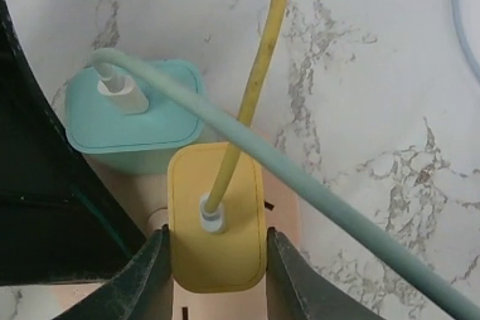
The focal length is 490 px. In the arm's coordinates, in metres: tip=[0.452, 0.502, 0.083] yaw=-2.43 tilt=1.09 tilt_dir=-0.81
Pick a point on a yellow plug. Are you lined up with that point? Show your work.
Yellow plug: at (211, 262)
Going straight down, the gripper lands at: (220, 243)
Error right in the image ≈ -0.002 m
Error up in the image ≈ -0.007 m
Image right, in the arm's axes = (cos(yaw), sin(yaw)) = (cos(-2.43), sin(-2.43)) = (-0.757, -0.653)
Image up, in the arm's axes = (-sin(yaw), cos(yaw)) = (0.653, -0.757)
Move = error right · image right + error up · image up = -0.002 · (-0.757, -0.653) + (-0.007) · (0.653, -0.757) = (-0.003, 0.007) m
Target = tip + move = (0.452, 0.502) + (-0.003, 0.007) = (0.449, 0.509) m
Length of the move = √((-0.003)² + 0.007²) = 0.008 m
Lined up (within 0.02 m)? 0.008 < 0.02, so yes
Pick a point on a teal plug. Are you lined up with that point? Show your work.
Teal plug: at (135, 142)
Going straight down, the gripper lands at: (220, 243)
Error right in the image ≈ -0.024 m
Error up in the image ≈ 0.029 m
Image right, in the arm's axes = (cos(yaw), sin(yaw)) = (cos(-2.43), sin(-2.43)) = (-0.757, -0.653)
Image up, in the arm's axes = (-sin(yaw), cos(yaw)) = (0.653, -0.757)
Move = error right · image right + error up · image up = -0.024 · (-0.757, -0.653) + 0.029 · (0.653, -0.757) = (0.037, -0.006) m
Target = tip + move = (0.452, 0.502) + (0.037, -0.006) = (0.489, 0.496) m
Length of the move = √(0.037² + (-0.006)²) = 0.037 m
Lined up (within 0.02 m)? 0.037 ≥ 0.02, so no
